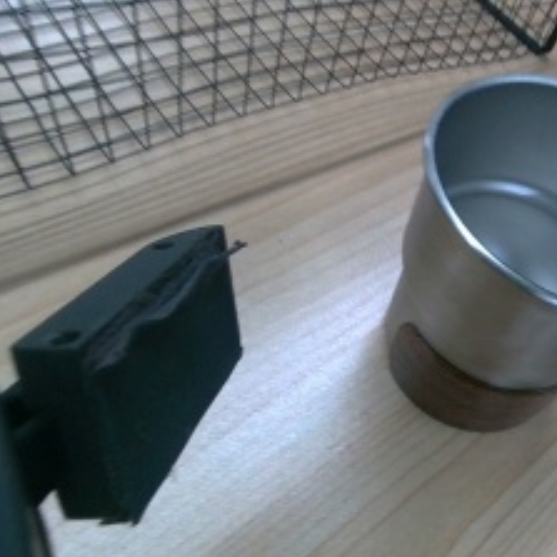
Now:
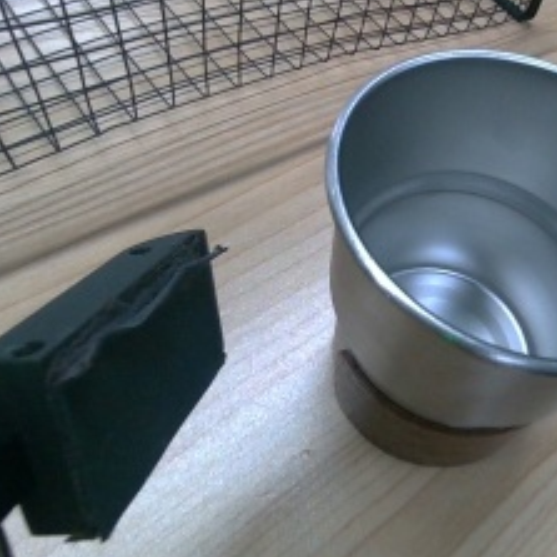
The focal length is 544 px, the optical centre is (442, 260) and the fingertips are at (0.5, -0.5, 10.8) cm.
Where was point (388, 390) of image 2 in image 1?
[446, 353]
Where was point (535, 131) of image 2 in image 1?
out of view
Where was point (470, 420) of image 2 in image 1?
[520, 377]
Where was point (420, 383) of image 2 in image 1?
[483, 338]
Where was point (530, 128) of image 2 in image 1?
out of view
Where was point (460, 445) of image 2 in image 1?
[505, 406]
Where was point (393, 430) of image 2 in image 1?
[446, 392]
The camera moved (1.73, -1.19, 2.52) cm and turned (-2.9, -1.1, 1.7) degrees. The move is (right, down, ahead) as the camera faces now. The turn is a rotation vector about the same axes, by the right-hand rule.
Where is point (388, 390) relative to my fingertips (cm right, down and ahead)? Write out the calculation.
Same point in image 1: (446, 353)
Lens distortion: small
Without the rotation = (446, 353) rotated by (2.9, 1.1, -1.7) degrees = (459, 325)
Disparity in x = 459 − 388 = 71 px
Pixels from centre = 459 − 442 = 17 px
Depth = (focal length × move right − pixels from centre × move ahead) ÷ disparity = (544 × 1.73 − 17 × 2.52) ÷ 71 = (941.12 − 42.84) ÷ 71 = 898.28 ÷ 71 = 12.7 cm
Right of the camera = (x − centre x) × depth ÷ focal length = (388 − 442) × 12.7 ÷ 544 = -1.3 cm
Down from the camera = (y − centre y) × depth ÷ focal length = (390 − 260) × 12.7 ÷ 544 = 3.0 cm
From the fingertips = (right, down, depth) − fingertips = (-1.3, 3.0, 12.7) − (0.5, -0.5, 10.8) = (-1.8, 3.5, 1.9) cm
Between the fingers? no
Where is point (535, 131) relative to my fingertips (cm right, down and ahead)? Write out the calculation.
Same point in image 1: out of view, so can't triangulate
Estimated depth ≈ 14.2 cm
Right of the camera = (x − centre x) × depth ÷ focal length = (535 − 442) × 14.2 ÷ 544 = 2.4 cm
Down from the camera = (y − centre y) × depth ÷ focal length = (131 − 260) × 14.2 ÷ 544 = -3.4 cm
From the fingertips = (right, down, depth) − fingertips = (2.4, -3.4, 14.2) − (0.5, -0.5, 10.8) = (1.9, -2.9, 3.4) cm
Between the fingers? no
